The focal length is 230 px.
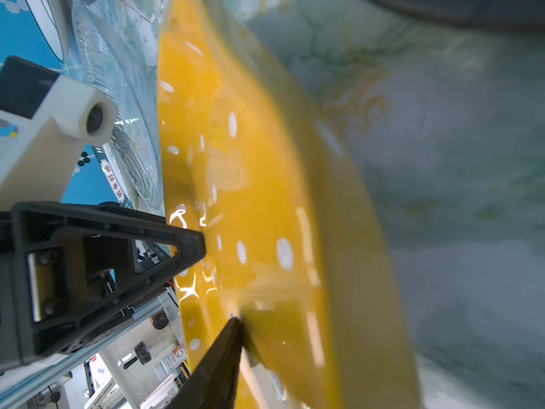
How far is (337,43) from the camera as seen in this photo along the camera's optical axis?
0.07 m

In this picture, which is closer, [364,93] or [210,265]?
[364,93]

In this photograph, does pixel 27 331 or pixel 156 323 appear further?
pixel 156 323

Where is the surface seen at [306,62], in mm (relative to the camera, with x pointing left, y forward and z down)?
(-12, 76, -45)

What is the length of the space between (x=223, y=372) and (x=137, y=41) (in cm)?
20.3

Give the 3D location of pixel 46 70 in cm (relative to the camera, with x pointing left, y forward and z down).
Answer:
(12.7, 14.0, -7.1)

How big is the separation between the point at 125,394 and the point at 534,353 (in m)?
1.00

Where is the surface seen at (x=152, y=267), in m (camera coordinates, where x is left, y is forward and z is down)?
(0.066, 0.134, 0.033)

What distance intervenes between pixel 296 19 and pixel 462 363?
123 millimetres

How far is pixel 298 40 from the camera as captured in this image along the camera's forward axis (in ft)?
0.25

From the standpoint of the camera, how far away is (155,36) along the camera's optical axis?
149 mm

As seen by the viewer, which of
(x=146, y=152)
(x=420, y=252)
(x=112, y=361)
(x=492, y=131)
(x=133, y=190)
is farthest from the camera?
(x=112, y=361)

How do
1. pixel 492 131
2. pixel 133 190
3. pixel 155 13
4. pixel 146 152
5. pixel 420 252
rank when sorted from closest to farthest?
pixel 492 131 < pixel 420 252 < pixel 155 13 < pixel 146 152 < pixel 133 190

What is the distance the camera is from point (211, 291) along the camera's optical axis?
0.13 meters

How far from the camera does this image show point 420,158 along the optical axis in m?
0.06

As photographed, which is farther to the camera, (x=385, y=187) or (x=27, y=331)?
(x=27, y=331)

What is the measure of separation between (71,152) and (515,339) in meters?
0.23

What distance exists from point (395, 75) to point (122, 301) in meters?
0.15

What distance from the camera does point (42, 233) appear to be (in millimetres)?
114

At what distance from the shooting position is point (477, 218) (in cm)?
5.6

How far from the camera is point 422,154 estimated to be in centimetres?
6.1

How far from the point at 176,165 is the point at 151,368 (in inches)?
34.54

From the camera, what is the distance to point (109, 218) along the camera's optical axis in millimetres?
123
